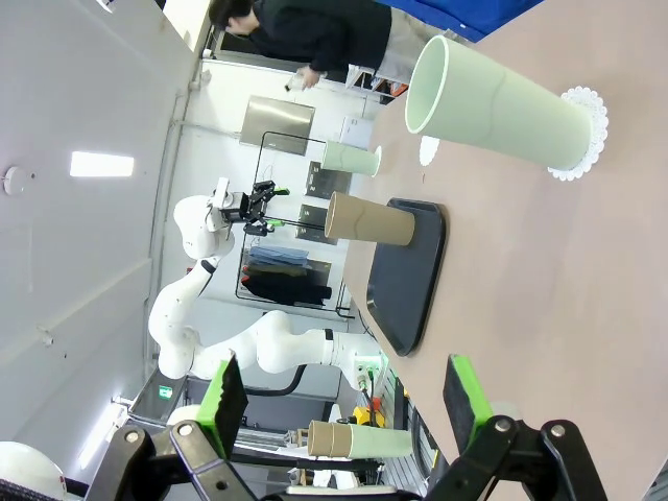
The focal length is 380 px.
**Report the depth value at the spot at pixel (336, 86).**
4.285 meters

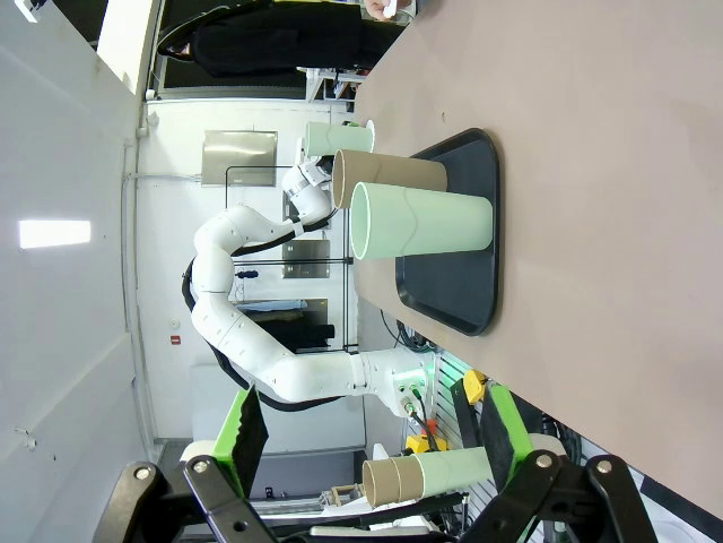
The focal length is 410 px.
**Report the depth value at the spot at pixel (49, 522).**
1.626 meters

